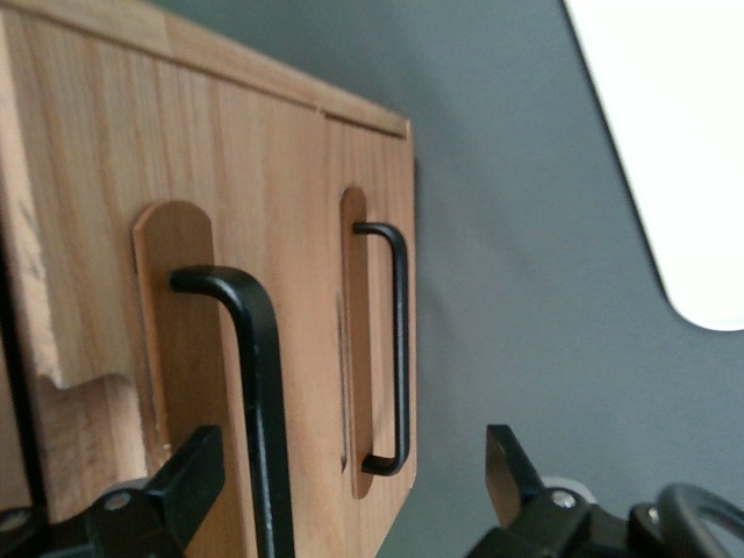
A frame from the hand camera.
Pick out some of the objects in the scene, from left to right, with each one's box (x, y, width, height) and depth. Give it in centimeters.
wooden cabinet: [0, 0, 416, 558], 12.7 cm
white board: [565, 0, 179, 330], 30.9 cm

